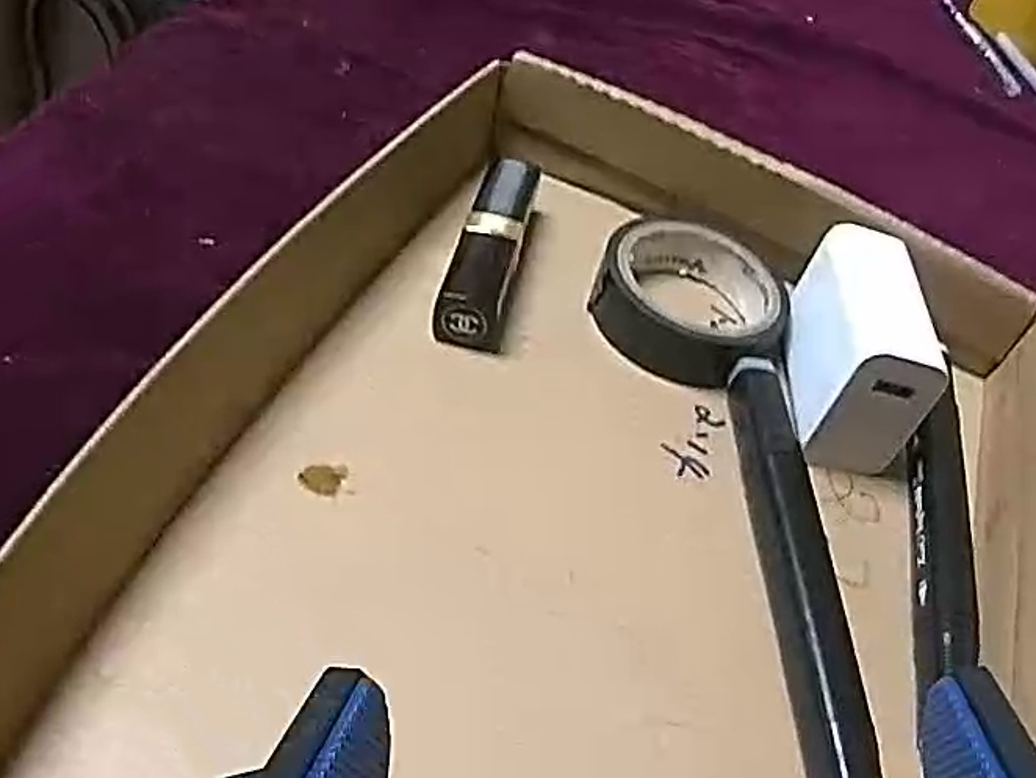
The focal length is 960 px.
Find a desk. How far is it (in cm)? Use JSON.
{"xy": [171, 133], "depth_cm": 27.3}
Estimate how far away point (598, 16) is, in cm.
41.2
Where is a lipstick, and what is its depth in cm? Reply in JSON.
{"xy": [489, 257], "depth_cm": 25.8}
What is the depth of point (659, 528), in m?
0.236
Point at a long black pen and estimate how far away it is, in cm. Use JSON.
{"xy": [814, 617], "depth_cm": 21.8}
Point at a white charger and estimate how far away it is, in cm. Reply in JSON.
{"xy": [866, 349], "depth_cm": 23.9}
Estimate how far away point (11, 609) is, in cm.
14.6
